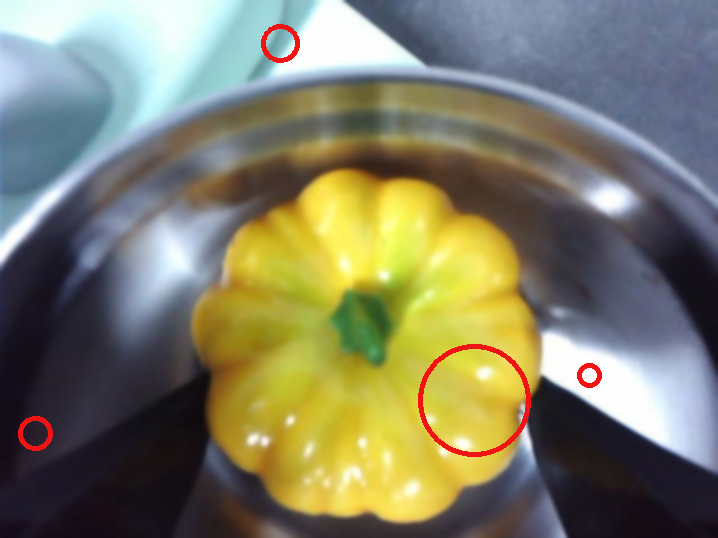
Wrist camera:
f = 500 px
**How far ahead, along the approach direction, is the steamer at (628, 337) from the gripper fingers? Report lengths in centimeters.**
2.6

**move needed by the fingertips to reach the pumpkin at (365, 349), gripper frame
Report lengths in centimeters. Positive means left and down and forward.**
[0.2, -2.5, -2.4]

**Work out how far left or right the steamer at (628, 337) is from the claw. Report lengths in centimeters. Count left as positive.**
-7.5

